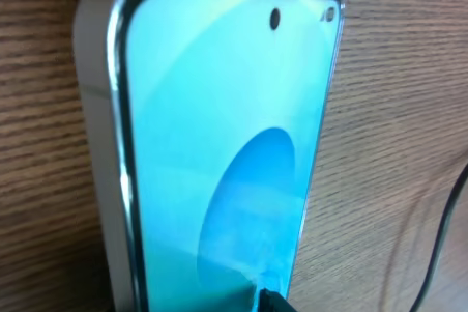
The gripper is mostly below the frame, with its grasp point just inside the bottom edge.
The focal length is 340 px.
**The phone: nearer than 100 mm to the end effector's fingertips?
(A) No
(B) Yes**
B

